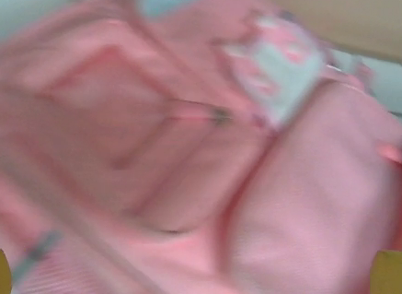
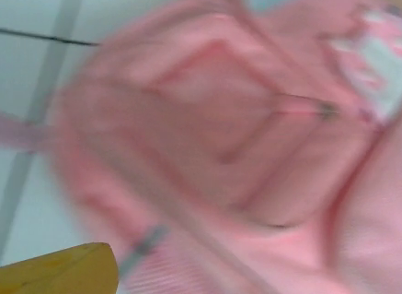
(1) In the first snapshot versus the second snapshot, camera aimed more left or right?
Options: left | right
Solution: right
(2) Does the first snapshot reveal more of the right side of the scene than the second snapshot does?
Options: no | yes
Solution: yes
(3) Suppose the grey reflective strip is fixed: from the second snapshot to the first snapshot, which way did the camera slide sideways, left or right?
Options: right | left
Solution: right
